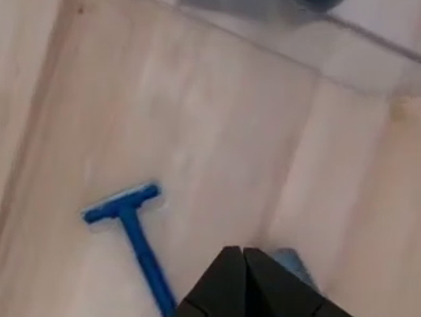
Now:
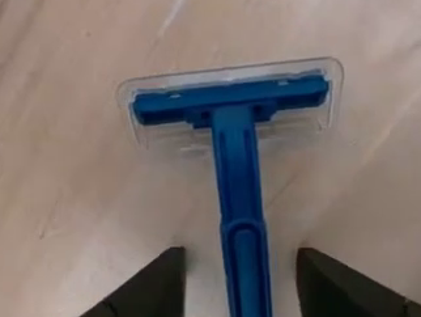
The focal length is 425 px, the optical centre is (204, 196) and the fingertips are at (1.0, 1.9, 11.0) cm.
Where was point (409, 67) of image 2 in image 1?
[191, 168]
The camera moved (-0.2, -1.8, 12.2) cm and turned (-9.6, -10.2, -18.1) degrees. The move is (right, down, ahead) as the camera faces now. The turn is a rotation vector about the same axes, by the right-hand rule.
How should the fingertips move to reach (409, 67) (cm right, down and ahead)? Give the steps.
In image 1: (191, 168)
Lens distortion: small
Corrected for the turn = (191, 168) rotated by (9.6, 10.2, 18.1) degrees = (288, 105)
Shift in x = 288 - 409 = -121 px
Pixels from centre = 288 - 204 = 84 px
Depth = (focal length * move right - pixels from centre * move ahead) / shift = (425 * (-0.2) - 84 * 12.2) / (-121) = (-85 - 1024.8) / (-121) = -1109.8 / (-121) = 9.2 cm
Right of the camera = (x - centre x) * depth / focal length = (409 - 204) * 9.2 / 425 = 4.4 cm
Down from the camera = (y - centre y) * depth / focal length = (67 - 196) * 9.2 / 425 = -2.8 cm
From the fingertips = (right, down, depth) - fingertips = (4.4, -2.8, 9.2) - (1.0, 1.9, 11.0) = (3.4, -4.7, -1.8) cm
Would the fingertips close on that exact spot? no
